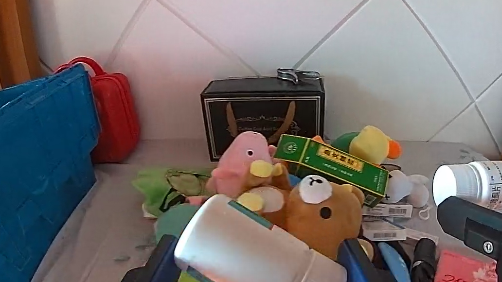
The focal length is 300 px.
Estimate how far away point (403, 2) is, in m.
0.59
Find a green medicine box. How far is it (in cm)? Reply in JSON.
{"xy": [330, 168], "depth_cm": 47.9}
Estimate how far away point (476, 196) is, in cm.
11.8
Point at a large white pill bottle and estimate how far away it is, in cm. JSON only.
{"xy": [258, 265], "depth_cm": 9.7}
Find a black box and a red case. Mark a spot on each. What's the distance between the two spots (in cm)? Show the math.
Black box: pixel (262, 117), depth ~ 66.2 cm
Red case: pixel (112, 114), depth ~ 68.3 cm
Gap across the image ~ 37.6 cm
Depth gap = 68.3 - 66.2 = 2.1 cm
Straight-line distance = sqrt(gap across the image**2 + depth gap**2) = sqrt(37.6**2 + 2.1**2) = 37.7 cm
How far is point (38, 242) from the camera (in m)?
0.43
